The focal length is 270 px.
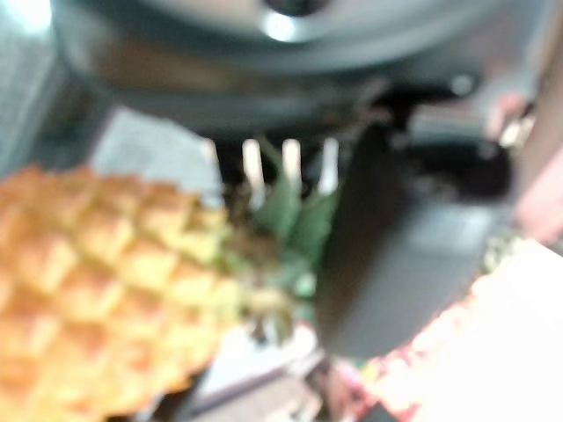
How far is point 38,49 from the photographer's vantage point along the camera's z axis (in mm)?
141

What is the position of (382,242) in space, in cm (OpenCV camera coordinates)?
(1.4, 0.3, 4.2)

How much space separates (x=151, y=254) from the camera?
6.6 cm

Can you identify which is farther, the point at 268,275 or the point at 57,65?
the point at 57,65

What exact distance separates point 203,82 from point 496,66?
5.1 centimetres

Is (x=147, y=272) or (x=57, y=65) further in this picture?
(x=57, y=65)

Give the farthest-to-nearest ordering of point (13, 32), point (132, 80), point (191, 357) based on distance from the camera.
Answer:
point (13, 32), point (191, 357), point (132, 80)

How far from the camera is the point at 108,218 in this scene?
0.211 feet

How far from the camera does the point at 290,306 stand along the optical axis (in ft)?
0.253

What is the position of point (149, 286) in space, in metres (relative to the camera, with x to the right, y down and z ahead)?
(-0.036, 0.016, 0.066)

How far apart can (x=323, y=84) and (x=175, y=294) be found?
0.196 ft

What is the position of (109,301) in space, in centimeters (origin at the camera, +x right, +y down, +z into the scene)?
(-4.2, 1.8, 6.1)

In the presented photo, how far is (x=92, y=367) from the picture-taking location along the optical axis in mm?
60

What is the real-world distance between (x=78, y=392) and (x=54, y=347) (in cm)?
1.5

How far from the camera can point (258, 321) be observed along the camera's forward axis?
0.255 feet

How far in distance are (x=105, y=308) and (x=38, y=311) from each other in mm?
12

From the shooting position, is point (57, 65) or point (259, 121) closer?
point (259, 121)

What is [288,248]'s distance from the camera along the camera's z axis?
8.3cm

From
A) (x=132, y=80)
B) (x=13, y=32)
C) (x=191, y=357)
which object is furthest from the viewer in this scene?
(x=13, y=32)

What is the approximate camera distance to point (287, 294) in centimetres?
7.7

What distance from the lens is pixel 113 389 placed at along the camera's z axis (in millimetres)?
67
